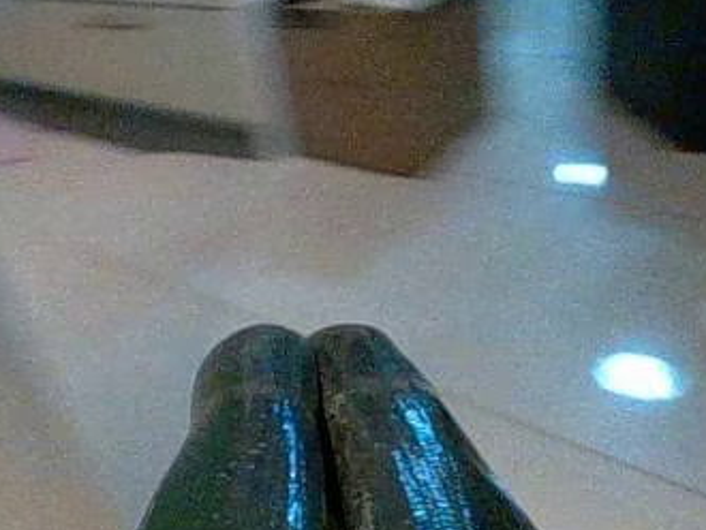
Quick one: depth of the surface at <405, 516>?

The surface at <405, 516> has a depth from the camera of 6.5 cm.

Estimate how far the surface at <309, 428> lies from the surface at <172, 475> in the physical scene.

The real-world distance between the surface at <172, 475> and the surface at <309, 428> is approximately 1.3 cm.

How far is the surface at <215, 524> to the surface at <185, 481>?

From the surface at <215, 524> to the surface at <185, 481> it is 0.6 cm.

What's the distance from my viewpoint to the surface at <185, 481>?

The scene depth at the surface at <185, 481> is 6.7 cm.

If you stretched a string from the surface at <405, 516> straight to the surface at <242, 383>, how long would it be?

The 3D distance between the surface at <405, 516> and the surface at <242, 383> comes to 2.1 cm.

Camera-to-surface at <309, 428> range?

The camera sees the surface at <309, 428> at a depth of 7.4 cm.

Where along the depth axis is the surface at <242, 383>, counting from the camera?

The estimated depth of the surface at <242, 383> from the camera is 7.9 cm.

What is the distance between the camera and the surface at <215, 524>?

The range from the camera to the surface at <215, 524> is 6.2 cm.

